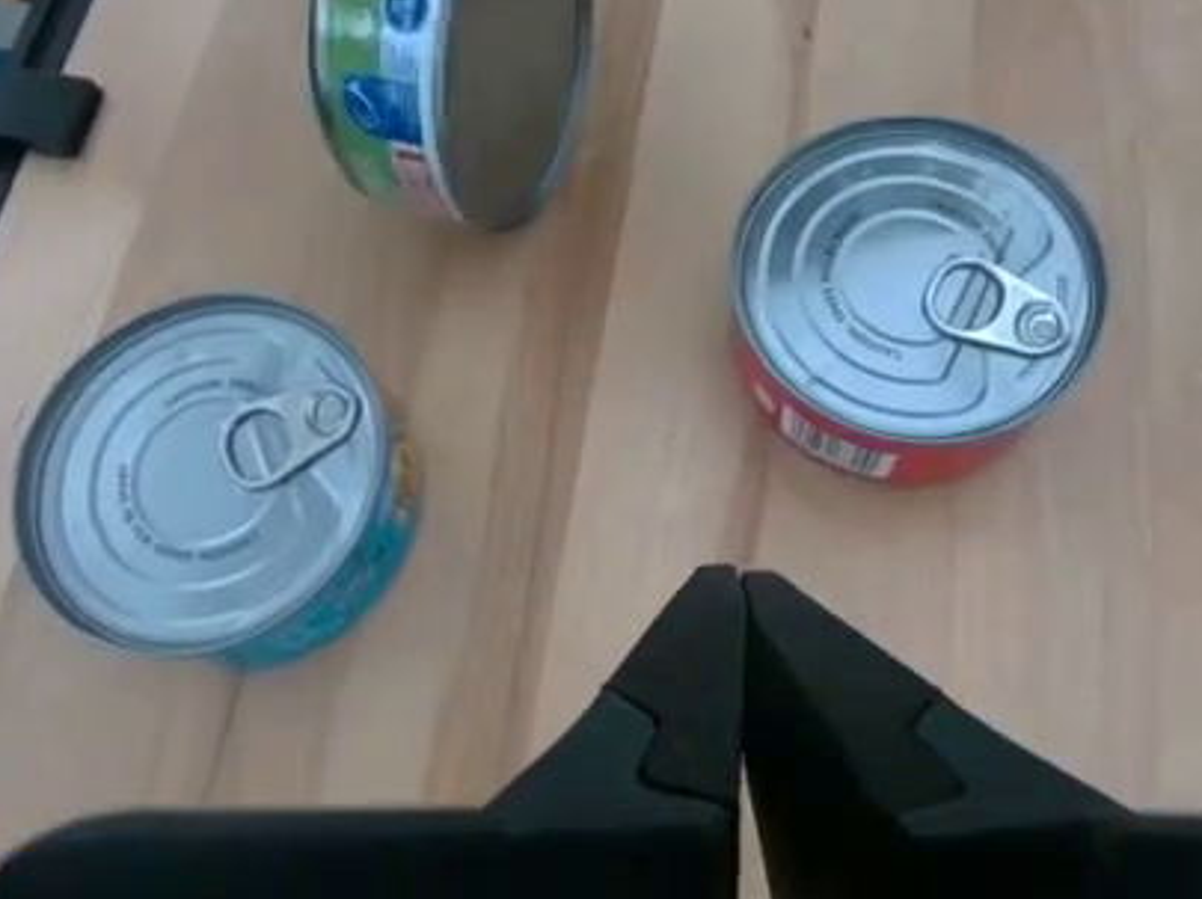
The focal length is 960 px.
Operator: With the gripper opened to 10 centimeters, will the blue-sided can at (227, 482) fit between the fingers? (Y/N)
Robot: Y
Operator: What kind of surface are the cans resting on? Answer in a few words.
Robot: A light wooden surface
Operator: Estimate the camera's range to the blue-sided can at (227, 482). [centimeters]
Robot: 21.5 centimeters
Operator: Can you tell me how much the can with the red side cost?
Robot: I can't tell what that can cost from the photo.
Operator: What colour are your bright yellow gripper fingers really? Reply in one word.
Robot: Black
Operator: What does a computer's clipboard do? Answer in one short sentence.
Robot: It temporarily holds copied or cut data so it can be pasted elsewhere.
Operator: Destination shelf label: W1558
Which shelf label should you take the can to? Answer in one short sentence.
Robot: The destination shelf label is W1558.
